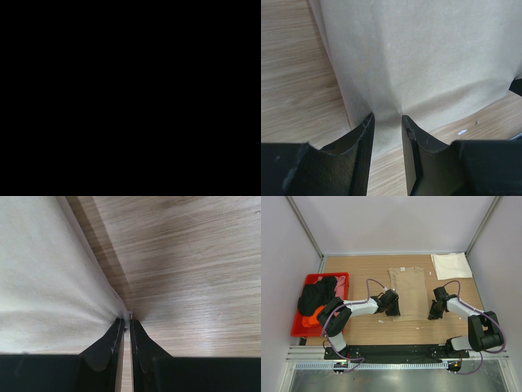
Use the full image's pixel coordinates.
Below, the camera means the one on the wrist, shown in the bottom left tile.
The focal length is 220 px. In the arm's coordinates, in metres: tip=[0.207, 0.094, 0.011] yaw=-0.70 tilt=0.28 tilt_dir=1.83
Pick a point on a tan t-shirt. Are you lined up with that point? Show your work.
Tan t-shirt: at (13, 264)
Where the gripper would land: (126, 323)
Offset right in the picture: about -0.067 m
Offset up in the picture: about 0.042 m
Picture right, in the arm's axes = (cos(yaw), sin(yaw)) = (cos(-0.70), sin(-0.70)) = (0.765, -0.644)
Picture up, in the arm's axes = (-sin(yaw), cos(yaw)) = (0.644, 0.765)
Move = offset right * picture right + offset up * picture up = -0.067 * (0.765, -0.644) + 0.042 * (0.644, 0.765) = (-0.024, 0.075) m
Goal = tip + move = (0.207, 0.094) + (-0.024, 0.075) = (0.183, 0.169) m
Distance to move = sqrt((-0.024)^2 + 0.075^2) = 0.079 m
Lined up (within 0.02 m)? 0.079 >= 0.02, so no
